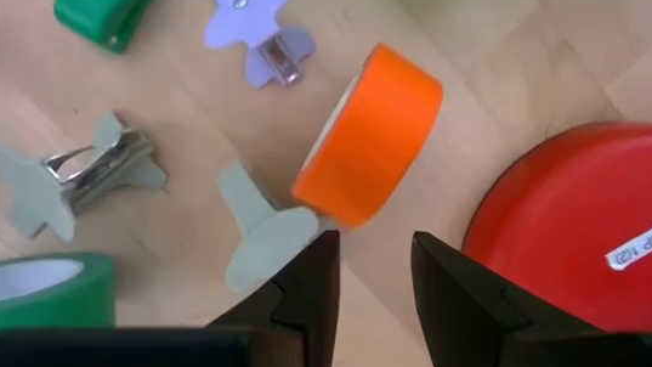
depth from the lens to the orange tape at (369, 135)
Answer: 4.5 in
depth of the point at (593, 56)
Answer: 6.8 in
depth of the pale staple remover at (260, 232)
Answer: 5.4 in
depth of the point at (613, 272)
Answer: 6.4 in
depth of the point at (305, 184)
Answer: 5.0 in
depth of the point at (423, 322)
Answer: 3.7 in
